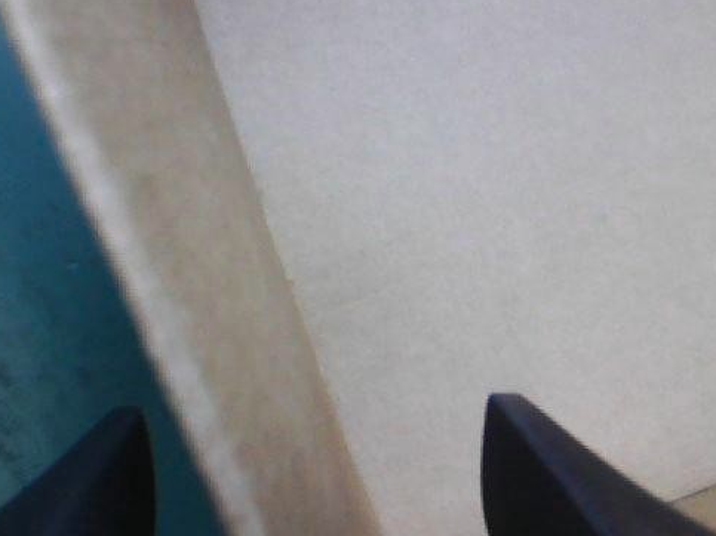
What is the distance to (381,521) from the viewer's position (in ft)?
0.623

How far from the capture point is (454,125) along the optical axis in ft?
0.563

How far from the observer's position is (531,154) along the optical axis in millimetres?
176

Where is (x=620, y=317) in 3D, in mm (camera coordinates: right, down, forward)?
(65, 12, 189)

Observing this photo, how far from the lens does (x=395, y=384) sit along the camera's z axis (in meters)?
0.183

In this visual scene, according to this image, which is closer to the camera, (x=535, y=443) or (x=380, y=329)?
(x=535, y=443)

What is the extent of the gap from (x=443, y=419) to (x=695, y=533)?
10.9 centimetres

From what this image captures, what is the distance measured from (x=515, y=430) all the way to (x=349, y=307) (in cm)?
7.8

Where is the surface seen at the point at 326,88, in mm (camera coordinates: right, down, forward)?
(-7, -41, 165)

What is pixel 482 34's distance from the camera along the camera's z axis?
0.551ft

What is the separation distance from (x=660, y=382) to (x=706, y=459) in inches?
1.05

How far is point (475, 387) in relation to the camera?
18.7cm

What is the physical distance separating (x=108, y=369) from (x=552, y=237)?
0.111 meters

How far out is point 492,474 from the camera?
0.115 meters

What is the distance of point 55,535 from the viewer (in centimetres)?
7.9

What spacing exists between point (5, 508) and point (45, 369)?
88 millimetres

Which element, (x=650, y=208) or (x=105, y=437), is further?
(x=650, y=208)

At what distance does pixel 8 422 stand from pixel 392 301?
9.5cm

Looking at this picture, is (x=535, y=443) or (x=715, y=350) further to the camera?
(x=715, y=350)

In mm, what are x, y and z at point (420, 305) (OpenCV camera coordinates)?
(15, 9, 180)

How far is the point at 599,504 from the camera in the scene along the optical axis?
8.5 cm
